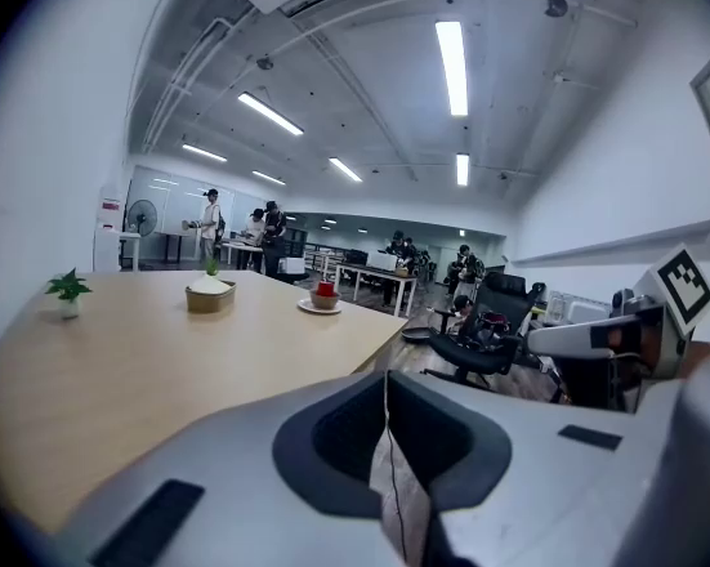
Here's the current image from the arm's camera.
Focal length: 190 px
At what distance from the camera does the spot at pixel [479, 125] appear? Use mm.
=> 2175 mm from the camera.
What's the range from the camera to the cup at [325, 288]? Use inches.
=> Somewhere near 27.1 in.
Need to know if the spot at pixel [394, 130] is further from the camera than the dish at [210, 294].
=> Yes
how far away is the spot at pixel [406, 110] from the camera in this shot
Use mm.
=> About 2437 mm from the camera.
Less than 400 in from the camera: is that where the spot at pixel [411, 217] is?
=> Yes
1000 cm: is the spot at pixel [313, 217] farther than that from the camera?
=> No
